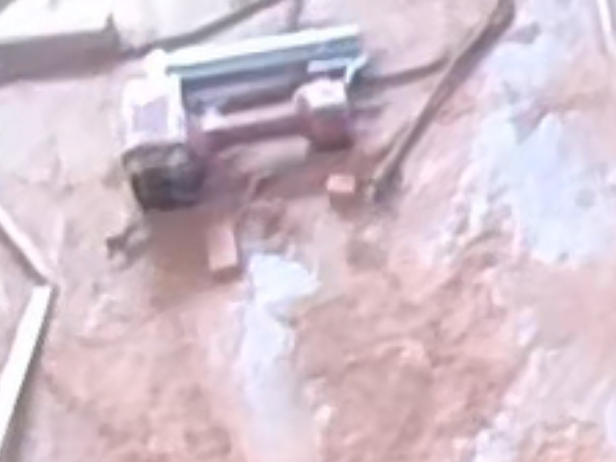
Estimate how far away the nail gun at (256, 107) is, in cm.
175.1
